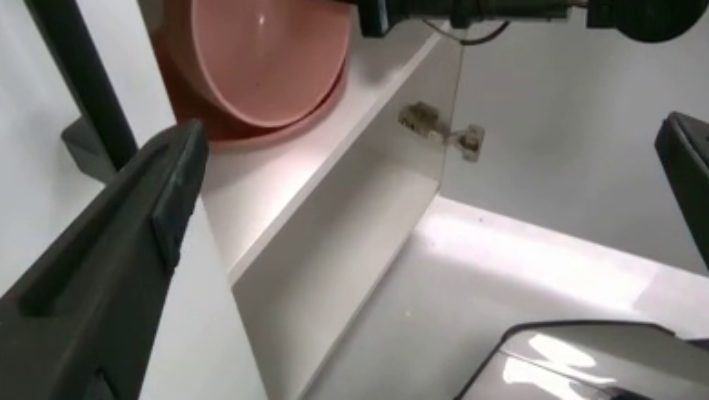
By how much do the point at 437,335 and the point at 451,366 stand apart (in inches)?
1.79

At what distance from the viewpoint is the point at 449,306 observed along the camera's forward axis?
82.6cm

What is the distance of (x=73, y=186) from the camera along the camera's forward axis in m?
0.206

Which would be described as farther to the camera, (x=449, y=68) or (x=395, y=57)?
(x=449, y=68)

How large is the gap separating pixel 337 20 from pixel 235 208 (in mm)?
164

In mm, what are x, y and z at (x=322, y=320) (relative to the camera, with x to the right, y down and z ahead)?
(-34, 135, 682)

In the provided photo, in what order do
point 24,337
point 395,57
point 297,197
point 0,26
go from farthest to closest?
point 395,57, point 297,197, point 0,26, point 24,337

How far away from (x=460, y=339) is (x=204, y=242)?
1.836 ft

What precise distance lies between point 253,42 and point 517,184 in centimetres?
40.9

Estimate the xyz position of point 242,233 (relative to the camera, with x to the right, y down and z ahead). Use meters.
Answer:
(-0.072, 0.022, 0.402)

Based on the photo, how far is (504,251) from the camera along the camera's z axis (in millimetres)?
876

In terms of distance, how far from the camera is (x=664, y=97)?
57.4 centimetres

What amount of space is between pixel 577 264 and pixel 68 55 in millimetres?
815

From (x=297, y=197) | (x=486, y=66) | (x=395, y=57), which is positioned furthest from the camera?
(x=486, y=66)

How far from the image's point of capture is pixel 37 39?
0.563 feet

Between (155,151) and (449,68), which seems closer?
(155,151)

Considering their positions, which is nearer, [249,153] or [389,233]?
[249,153]

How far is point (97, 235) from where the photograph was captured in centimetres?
10.1

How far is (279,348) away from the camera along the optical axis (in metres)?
0.660

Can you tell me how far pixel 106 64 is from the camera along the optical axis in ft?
0.658

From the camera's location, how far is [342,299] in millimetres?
699

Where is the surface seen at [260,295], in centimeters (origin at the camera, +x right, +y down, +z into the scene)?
(-10.4, 10.8, 69.4)

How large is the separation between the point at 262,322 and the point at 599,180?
16.40 inches
